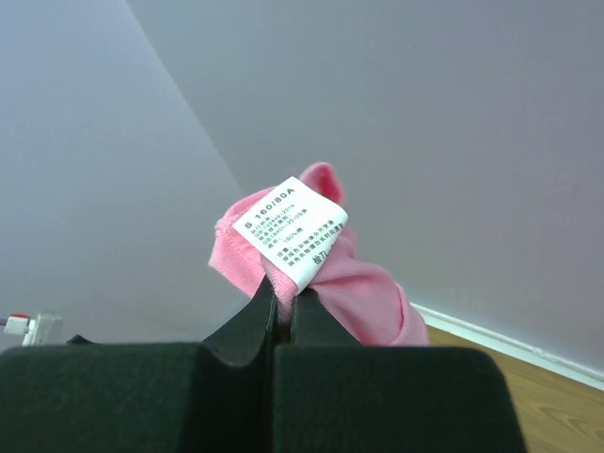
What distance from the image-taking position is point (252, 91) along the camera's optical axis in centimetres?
60.6

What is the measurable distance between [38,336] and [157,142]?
441 millimetres

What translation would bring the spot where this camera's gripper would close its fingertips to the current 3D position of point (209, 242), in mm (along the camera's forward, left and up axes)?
(701, 213, -11)

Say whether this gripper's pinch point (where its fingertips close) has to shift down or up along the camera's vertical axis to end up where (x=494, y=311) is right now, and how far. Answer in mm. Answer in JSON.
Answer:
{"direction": "down", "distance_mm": 118}

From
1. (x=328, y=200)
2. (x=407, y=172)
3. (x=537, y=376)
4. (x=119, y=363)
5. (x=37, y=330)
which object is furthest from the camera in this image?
(x=537, y=376)

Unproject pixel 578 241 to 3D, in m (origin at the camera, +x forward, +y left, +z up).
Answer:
(0.424, -0.318, -0.015)

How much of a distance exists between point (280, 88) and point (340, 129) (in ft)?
0.369

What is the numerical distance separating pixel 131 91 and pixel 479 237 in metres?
0.640

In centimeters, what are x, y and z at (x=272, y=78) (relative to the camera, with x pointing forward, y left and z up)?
(55.7, 4.9, 22.6)

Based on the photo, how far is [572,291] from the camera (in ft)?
1.570

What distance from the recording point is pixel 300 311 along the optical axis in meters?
0.099

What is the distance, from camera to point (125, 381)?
0.032 m

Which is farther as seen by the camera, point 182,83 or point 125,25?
point 182,83

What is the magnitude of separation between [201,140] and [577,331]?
74.5 centimetres

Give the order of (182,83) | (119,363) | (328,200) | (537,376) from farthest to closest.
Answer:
(182,83), (537,376), (328,200), (119,363)

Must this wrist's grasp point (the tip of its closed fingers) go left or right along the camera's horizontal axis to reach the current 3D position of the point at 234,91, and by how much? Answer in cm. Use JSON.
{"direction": "left", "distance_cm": 11.5}

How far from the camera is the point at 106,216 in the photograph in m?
0.681

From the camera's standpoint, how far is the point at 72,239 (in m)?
0.647

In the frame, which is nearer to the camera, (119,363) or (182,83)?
(119,363)

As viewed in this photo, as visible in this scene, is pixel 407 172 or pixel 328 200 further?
pixel 407 172

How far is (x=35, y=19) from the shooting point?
56.1 centimetres

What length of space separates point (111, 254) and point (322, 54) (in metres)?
0.528

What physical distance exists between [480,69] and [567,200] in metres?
0.174

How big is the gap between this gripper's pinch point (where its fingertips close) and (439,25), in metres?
0.332

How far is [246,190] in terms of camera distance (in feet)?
2.847

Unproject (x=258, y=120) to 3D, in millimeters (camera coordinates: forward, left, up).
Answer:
(653, 82, 191)

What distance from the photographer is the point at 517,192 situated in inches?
17.02
